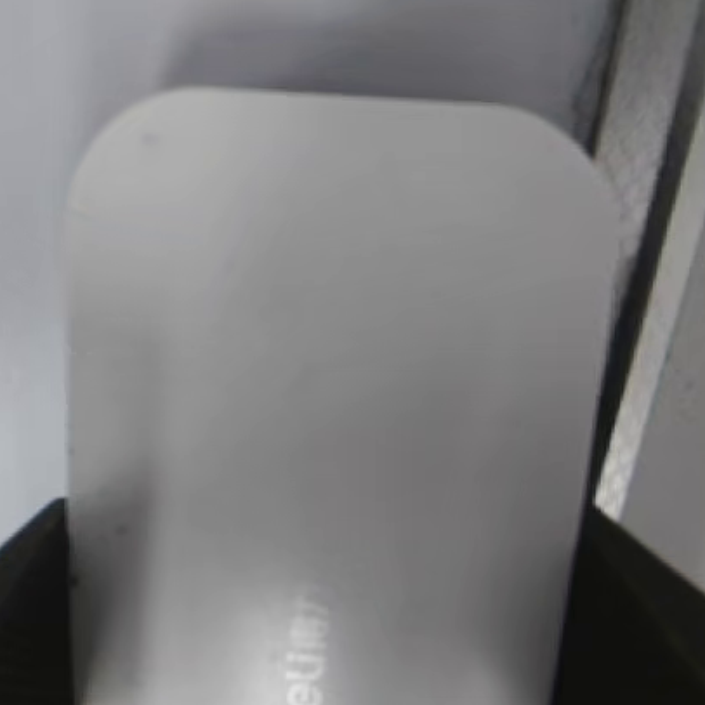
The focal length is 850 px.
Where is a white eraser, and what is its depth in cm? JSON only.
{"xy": [332, 419], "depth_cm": 9.6}
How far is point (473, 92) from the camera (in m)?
0.124
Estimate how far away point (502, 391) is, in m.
0.094
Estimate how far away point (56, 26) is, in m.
0.127
